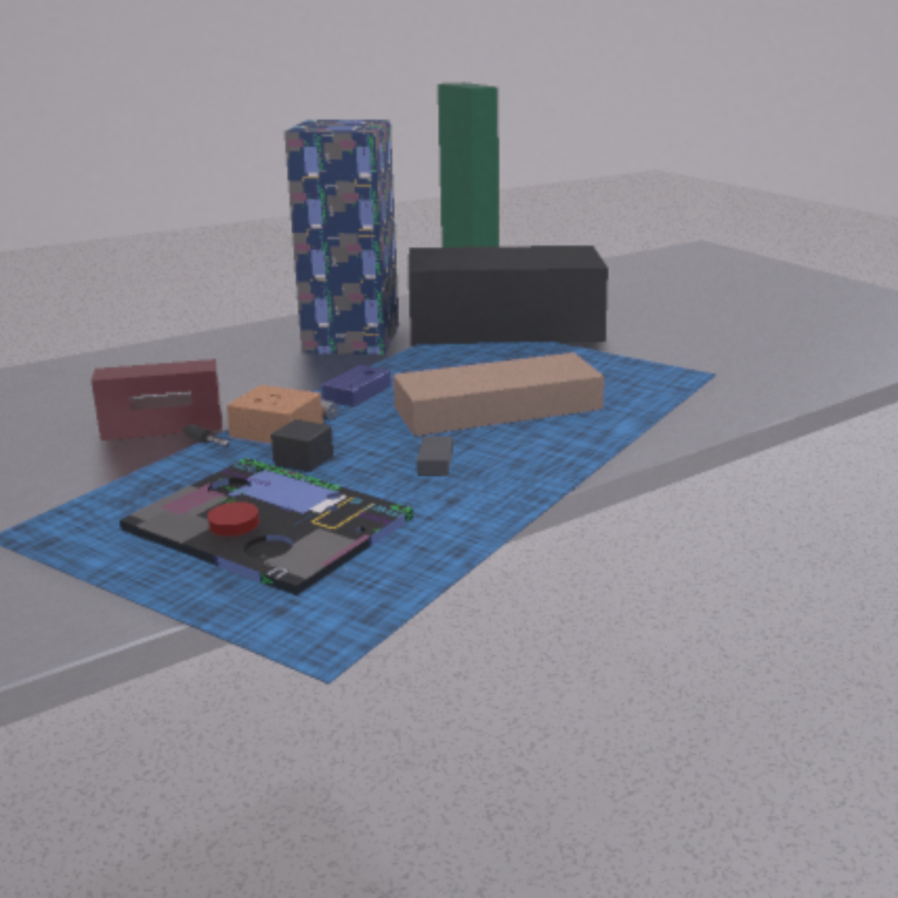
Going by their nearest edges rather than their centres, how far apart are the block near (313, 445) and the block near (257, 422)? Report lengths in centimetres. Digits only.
1.0
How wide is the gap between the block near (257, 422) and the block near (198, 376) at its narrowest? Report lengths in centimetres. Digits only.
2.0
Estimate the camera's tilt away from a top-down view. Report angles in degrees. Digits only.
66
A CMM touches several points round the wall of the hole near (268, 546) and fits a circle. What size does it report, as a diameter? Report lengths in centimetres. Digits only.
3.6
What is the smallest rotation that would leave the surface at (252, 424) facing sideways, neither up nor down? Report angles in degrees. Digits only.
0
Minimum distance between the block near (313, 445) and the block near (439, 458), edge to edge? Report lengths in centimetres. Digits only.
8.0
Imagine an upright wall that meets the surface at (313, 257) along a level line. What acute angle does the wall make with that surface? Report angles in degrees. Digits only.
0
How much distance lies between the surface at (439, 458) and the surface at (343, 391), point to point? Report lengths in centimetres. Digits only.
19.7
